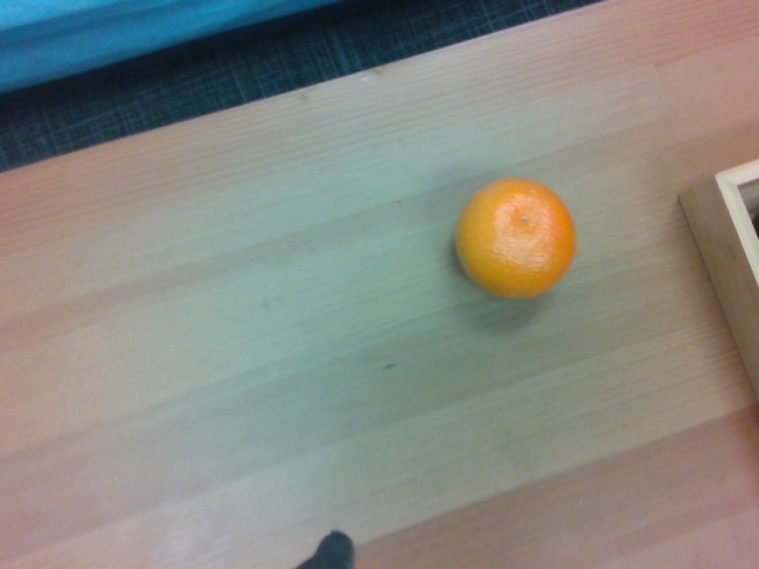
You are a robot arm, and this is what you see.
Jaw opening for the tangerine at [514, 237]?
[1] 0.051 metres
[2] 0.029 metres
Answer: 1
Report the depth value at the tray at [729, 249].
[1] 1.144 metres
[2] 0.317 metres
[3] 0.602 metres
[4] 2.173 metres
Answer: 2
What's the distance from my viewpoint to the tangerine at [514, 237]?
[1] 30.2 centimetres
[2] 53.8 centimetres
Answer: 1
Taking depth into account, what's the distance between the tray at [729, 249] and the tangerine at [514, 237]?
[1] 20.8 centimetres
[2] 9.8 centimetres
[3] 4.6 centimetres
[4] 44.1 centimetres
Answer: 2
